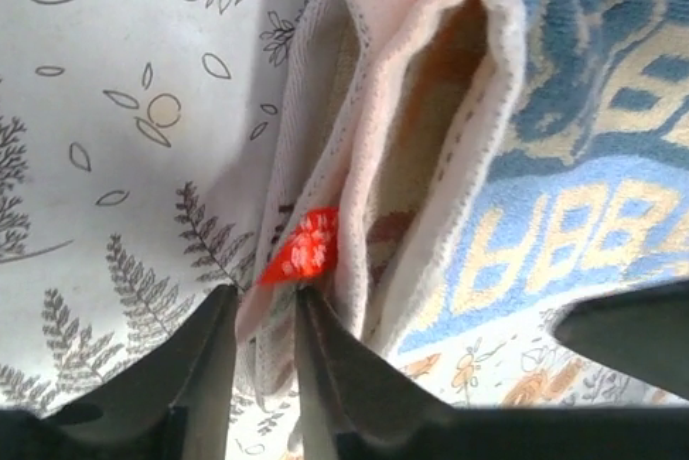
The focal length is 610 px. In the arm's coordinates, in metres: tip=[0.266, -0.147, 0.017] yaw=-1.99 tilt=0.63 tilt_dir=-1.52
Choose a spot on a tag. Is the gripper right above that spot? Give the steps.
Tag: at (303, 252)
Spot straight below the gripper: (265, 298)
Gap right in the picture ≈ 0.003 m
Gap up in the picture ≈ 0.020 m
Picture right, in the arm's axes = (cos(yaw), sin(yaw)) = (cos(-1.99), sin(-1.99)) = (-0.407, -0.913)
Picture up, in the arm's axes = (-sin(yaw), cos(yaw)) = (0.913, -0.407)
Move = gap right * picture right + gap up * picture up = 0.003 * (-0.407, -0.913) + 0.020 * (0.913, -0.407) = (0.017, -0.011) m
Target = tip + move = (0.266, -0.147) + (0.017, -0.011) = (0.283, -0.158) m
Distance to move = sqrt(0.017^2 + (-0.011)^2) = 0.02025 m
Lined up (within 0.02 m)? 0.02025 >= 0.02, so no
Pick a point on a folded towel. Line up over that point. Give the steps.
Folded towel: at (607, 198)
Spot straight below the gripper: (265, 298)
Gap right in the picture ≈ 0.145 m
Gap up in the picture ≈ -0.019 m (measured parallel to the ground, though from here the point appears above the landing spot)
Picture right, in the arm's axes = (cos(yaw), sin(yaw)) = (cos(-1.99), sin(-1.99)) = (-0.407, -0.913)
Picture up, in the arm's axes = (-sin(yaw), cos(yaw)) = (0.913, -0.407)
Move = gap right * picture right + gap up * picture up = 0.145 * (-0.407, -0.913) + (-0.019) * (0.913, -0.407) = (-0.076, -0.125) m
Target = tip + move = (0.266, -0.147) + (-0.076, -0.125) = (0.190, -0.272) m
Distance to move = sqrt((-0.076)^2 + (-0.125)^2) = 0.146 m
Already lined up (within 0.02 m)? 0.146 >= 0.02, so no
